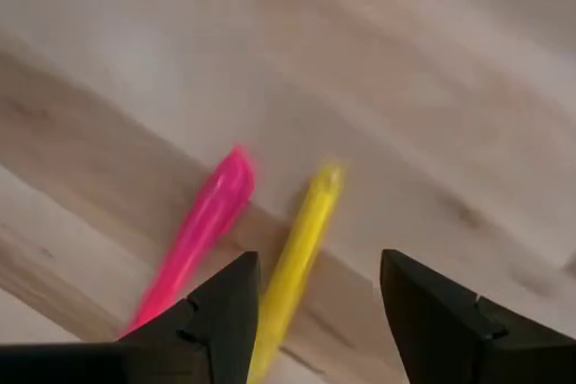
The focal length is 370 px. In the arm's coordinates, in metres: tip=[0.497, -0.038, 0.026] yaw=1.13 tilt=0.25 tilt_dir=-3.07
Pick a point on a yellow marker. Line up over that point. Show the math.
Yellow marker: pixel (286, 286)
Going straight down, the gripper lands at: (325, 242)
Offset right in the image ~ -0.014 m
Offset up in the image ~ -0.015 m
Image right, in the arm's axes = (cos(yaw), sin(yaw)) = (cos(1.13), sin(1.13)) = (0.427, 0.904)
Image up, in the arm's axes = (-sin(yaw), cos(yaw)) = (-0.904, 0.427)
Move = offset right * image right + offset up * image up = -0.014 * (0.427, 0.904) + (-0.015) * (-0.904, 0.427) = (0.008, -0.019) m
Target = tip + move = (0.497, -0.038) + (0.008, -0.019) = (0.505, -0.057) m
Distance to move = sqrt(0.008**2 + (-0.019)**2) = 0.021 m
Lined up before the move (within 0.02 m)? 0.021 >= 0.02, so no
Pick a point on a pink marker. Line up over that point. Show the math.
Pink marker: pixel (224, 195)
Going straight down, the gripper lands at: (325, 242)
Offset right in the image ~ -0.037 m
Offset up in the image ~ 0.018 m
Image right, in the arm's axes = (cos(yaw), sin(yaw)) = (cos(1.13), sin(1.13)) = (0.427, 0.904)
Image up, in the arm's axes = (-sin(yaw), cos(yaw)) = (-0.904, 0.427)
Move = offset right * image right + offset up * image up = -0.037 * (0.427, 0.904) + 0.018 * (-0.904, 0.427) = (-0.032, -0.026) m
Target = tip + move = (0.497, -0.038) + (-0.032, -0.026) = (0.465, -0.064) m
Distance to move = sqrt((-0.032)**2 + (-0.026)**2) = 0.041 m
Lined up before the move (within 0.02 m)? 0.041 >= 0.02, so no
